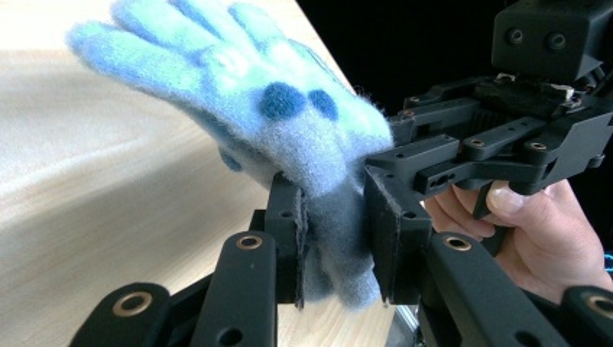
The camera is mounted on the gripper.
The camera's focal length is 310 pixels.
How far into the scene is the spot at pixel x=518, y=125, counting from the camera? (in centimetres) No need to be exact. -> ~14 centimetres.
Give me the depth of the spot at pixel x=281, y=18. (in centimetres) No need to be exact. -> ~37 centimetres.
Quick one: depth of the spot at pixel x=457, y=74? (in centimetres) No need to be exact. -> ~46 centimetres.
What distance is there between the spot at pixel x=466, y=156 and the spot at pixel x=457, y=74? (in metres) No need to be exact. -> ~0.39 metres.
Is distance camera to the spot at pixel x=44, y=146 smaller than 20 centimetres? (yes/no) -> Yes.
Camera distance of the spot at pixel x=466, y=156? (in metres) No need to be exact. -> ~0.13 metres.
